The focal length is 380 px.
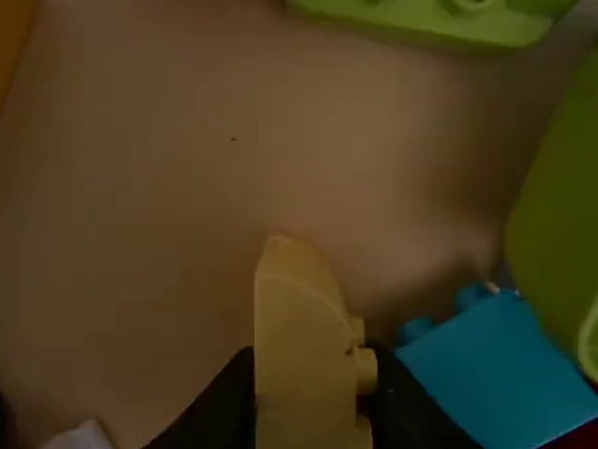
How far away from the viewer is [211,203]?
0.320ft

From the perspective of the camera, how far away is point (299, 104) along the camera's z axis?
0.092m

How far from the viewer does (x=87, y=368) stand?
108mm

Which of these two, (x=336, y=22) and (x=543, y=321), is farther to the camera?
(x=336, y=22)

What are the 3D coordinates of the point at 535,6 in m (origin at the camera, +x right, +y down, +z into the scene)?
(0.043, -0.040, 0.067)

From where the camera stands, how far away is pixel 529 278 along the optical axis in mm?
65

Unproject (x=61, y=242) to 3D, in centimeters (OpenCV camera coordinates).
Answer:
(-6.2, 0.5, 10.1)

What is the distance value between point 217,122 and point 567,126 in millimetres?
75

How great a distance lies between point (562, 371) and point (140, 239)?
4.04 inches

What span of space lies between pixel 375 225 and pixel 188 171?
0.161ft

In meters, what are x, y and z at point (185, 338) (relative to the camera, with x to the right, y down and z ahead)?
(-0.031, 0.031, 0.105)

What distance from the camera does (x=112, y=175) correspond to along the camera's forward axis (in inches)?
3.82

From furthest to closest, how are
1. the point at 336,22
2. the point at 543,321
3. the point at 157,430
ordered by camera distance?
the point at 157,430
the point at 336,22
the point at 543,321

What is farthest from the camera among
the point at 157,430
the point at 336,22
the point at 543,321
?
the point at 157,430

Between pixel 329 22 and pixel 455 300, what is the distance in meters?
0.075

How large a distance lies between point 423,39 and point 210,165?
0.187 feet

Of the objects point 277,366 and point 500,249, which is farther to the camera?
point 500,249

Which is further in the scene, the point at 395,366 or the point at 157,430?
the point at 157,430

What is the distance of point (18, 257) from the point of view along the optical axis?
102 millimetres

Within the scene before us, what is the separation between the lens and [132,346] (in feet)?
0.349

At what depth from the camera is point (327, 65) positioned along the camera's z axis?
0.295 feet

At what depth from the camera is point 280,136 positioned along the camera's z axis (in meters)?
0.094

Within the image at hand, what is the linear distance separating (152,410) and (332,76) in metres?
0.104
